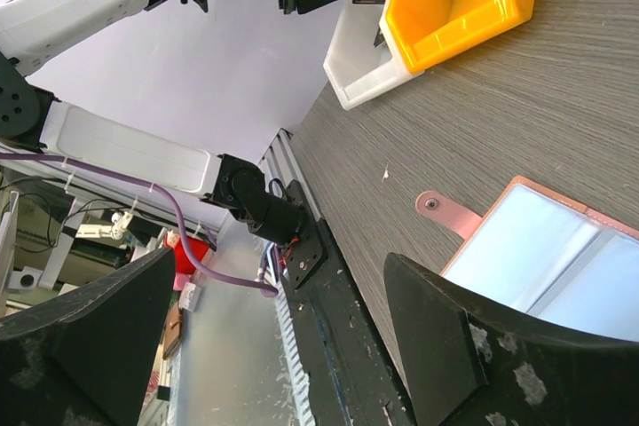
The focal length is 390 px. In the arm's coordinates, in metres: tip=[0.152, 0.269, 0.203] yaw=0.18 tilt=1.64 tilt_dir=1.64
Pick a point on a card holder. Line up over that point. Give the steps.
Card holder: pixel (548, 257)
Spot straight below the gripper: (545, 377)
Error right in the picture ~ 0.039 m
Error up in the picture ~ 0.060 m
Picture right, in the arm's axes = (cos(yaw), sin(yaw)) = (cos(0.18), sin(0.18)) = (0.984, 0.179)
Picture up, in the arm's axes = (-sin(yaw), cos(yaw)) = (-0.179, 0.984)
Move = error right * picture right + error up * picture up = 0.039 * (0.984, 0.179) + 0.060 * (-0.179, 0.984) = (0.028, 0.066) m
New position = tip + move = (0.152, 0.269) + (0.028, 0.066) = (0.180, 0.335) m
Distance to move = sqrt(0.028**2 + 0.066**2) = 0.072 m
Lined up before moving (within 0.02 m)? 0.072 >= 0.02, so no
